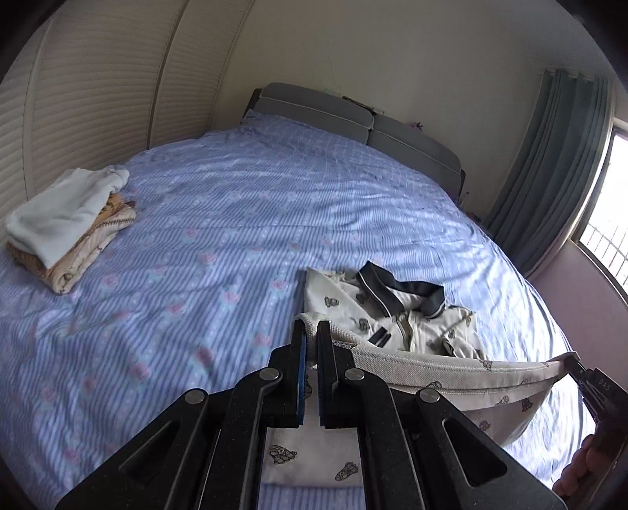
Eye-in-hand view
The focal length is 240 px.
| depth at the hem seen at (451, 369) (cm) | 12.0 |
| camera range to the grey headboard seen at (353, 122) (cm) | 156.8 |
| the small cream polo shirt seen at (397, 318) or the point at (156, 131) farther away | point at (156, 131) |
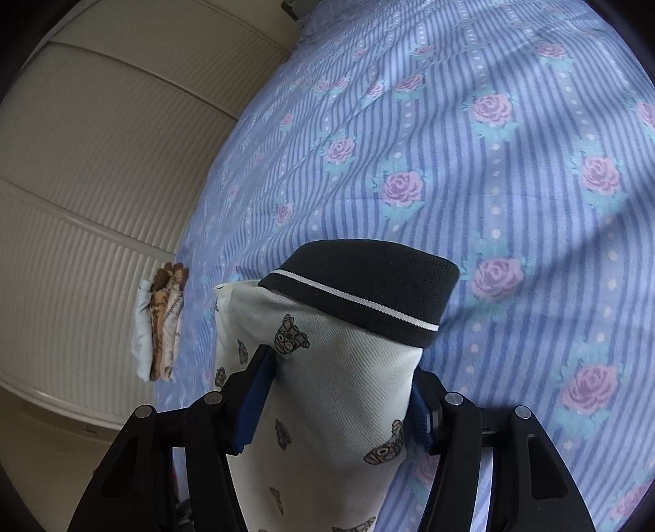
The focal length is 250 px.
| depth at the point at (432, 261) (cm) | 7.1 |
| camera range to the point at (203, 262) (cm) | 32.2 |
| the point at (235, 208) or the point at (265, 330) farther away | point at (235, 208) |
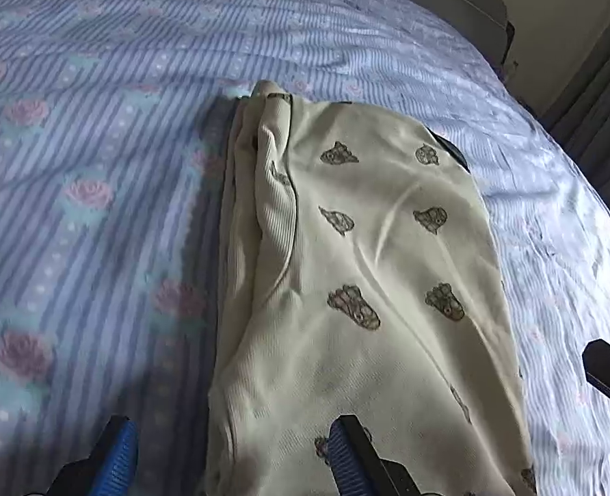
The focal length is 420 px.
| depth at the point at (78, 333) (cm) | 12.9 |
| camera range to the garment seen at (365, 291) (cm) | 17.4 |
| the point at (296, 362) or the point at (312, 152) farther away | point at (312, 152) |
